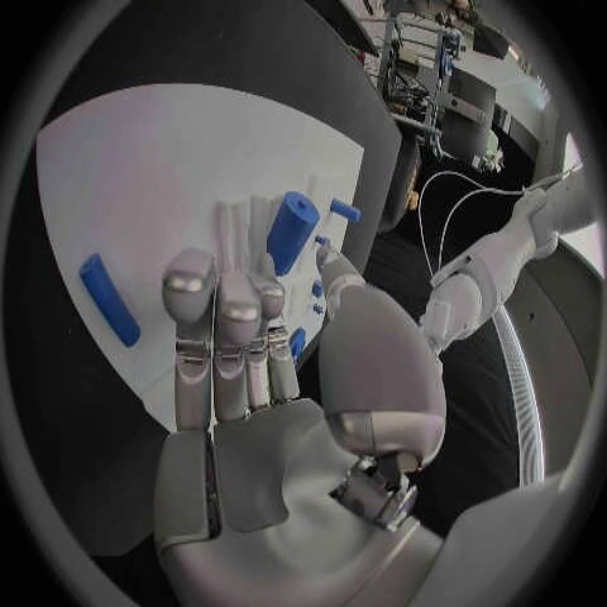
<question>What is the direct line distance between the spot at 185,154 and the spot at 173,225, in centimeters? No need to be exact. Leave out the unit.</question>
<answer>4</answer>
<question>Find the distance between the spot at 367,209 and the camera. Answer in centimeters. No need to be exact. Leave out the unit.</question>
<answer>41</answer>
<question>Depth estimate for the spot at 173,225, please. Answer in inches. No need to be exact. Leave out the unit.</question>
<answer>4</answer>
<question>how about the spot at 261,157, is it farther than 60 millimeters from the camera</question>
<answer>Yes</answer>
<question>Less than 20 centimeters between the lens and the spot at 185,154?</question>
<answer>Yes</answer>
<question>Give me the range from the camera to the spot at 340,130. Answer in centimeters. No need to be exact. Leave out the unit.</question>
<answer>18</answer>
